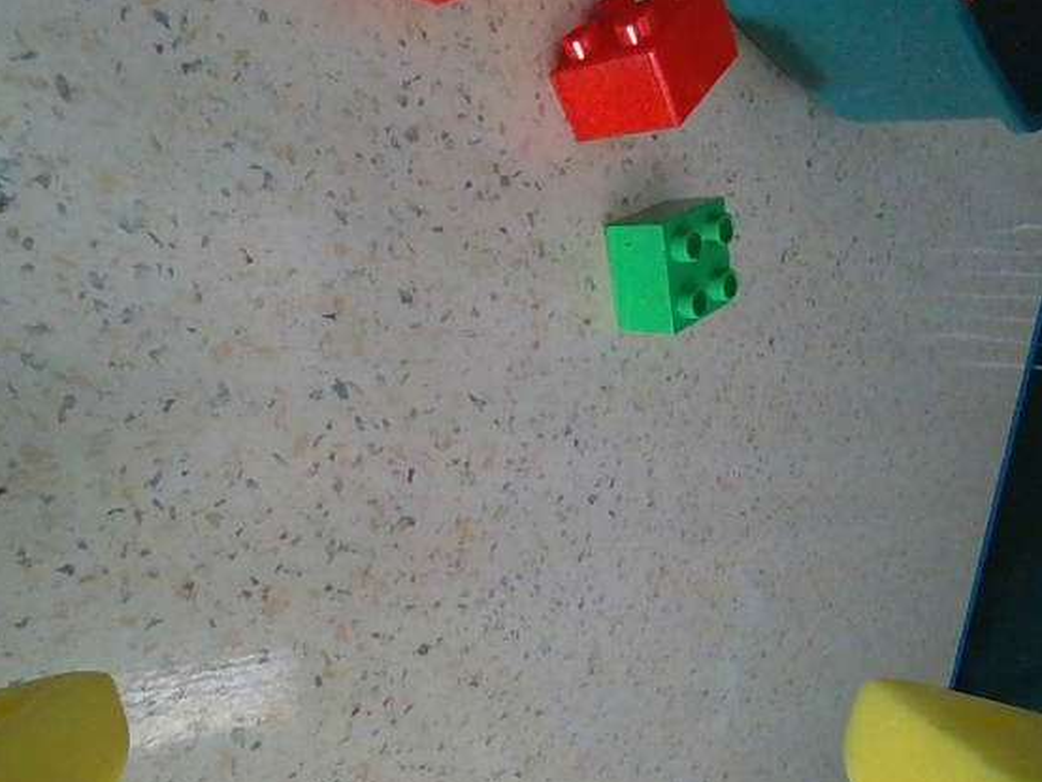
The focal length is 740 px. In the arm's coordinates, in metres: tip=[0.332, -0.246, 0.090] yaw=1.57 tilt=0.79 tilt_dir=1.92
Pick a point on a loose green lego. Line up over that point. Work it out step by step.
Loose green lego: pixel (673, 268)
Spot straight below the gripper: (220, 550)
Gap right in the picture ≈ 0.122 m
Gap up in the picture ≈ 0.056 m
Picture right, in the arm's axes = (cos(yaw), sin(yaw)) = (cos(1.57), sin(1.57)) = (0.001, 1.000)
Picture up, in the arm's axes = (-sin(yaw), cos(yaw)) = (-1.000, 0.001)
Move = gap right × picture right + gap up × picture up = 0.122 × (0.001, 1.000) + 0.056 × (-1.000, 0.001) = (-0.056, 0.122) m
Goal = tip + move = (0.332, -0.246) + (-0.056, 0.122) = (0.276, -0.124) m
Length of the move = √((-0.056)² + 0.122²) = 0.134 m
Lined up before moving (within 0.02 m)? 0.134 ≥ 0.02, so no
